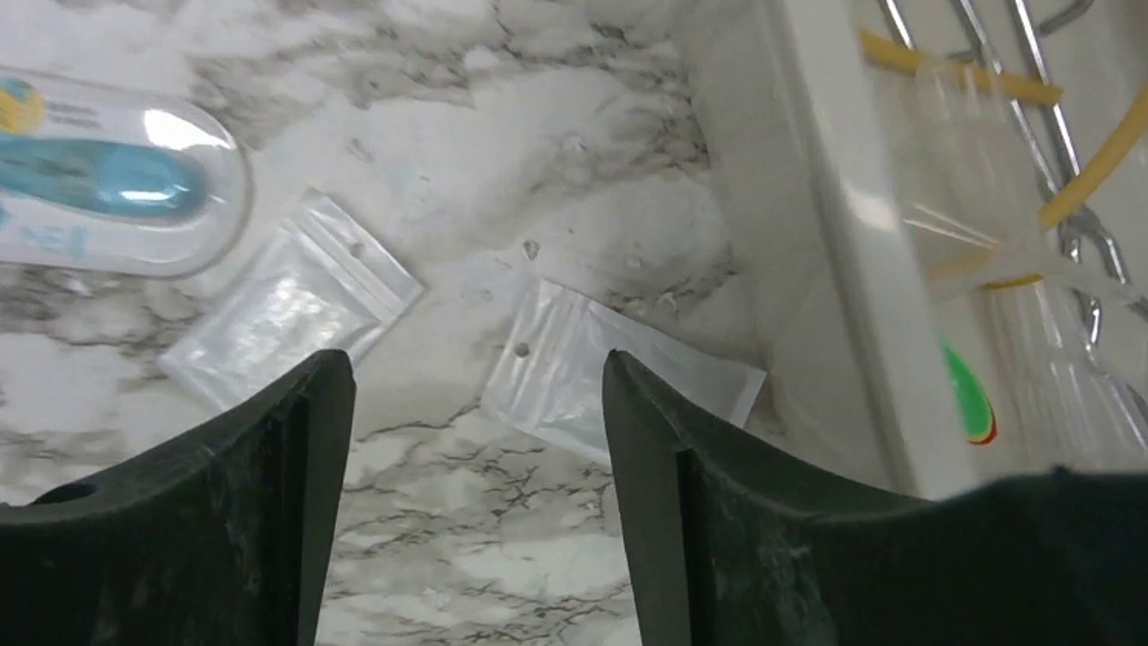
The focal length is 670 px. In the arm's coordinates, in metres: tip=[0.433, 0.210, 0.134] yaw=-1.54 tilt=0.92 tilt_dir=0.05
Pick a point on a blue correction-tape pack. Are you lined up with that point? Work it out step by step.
Blue correction-tape pack: pixel (13, 165)
Where the gripper would land if lowered straight down: (496, 340)
Gap right in the picture ≈ -0.184 m
Gap up in the picture ≈ 0.069 m
Picture right, in the arm's axes = (cos(yaw), sin(yaw)) = (cos(-1.54), sin(-1.54)) = (0.031, -1.000)
Picture up, in the arm's axes = (-sin(yaw), cos(yaw)) = (1.000, 0.031)
Move = gap right × picture right + gap up × picture up = -0.184 × (0.031, -1.000) + 0.069 × (1.000, 0.031) = (0.063, 0.186) m
Goal = tip + move = (0.433, 0.210) + (0.063, 0.186) = (0.496, 0.396) m
Length of the move = √(0.063² + 0.186²) = 0.196 m
Lined up (within 0.02 m)? 0.196 ≥ 0.02, so no
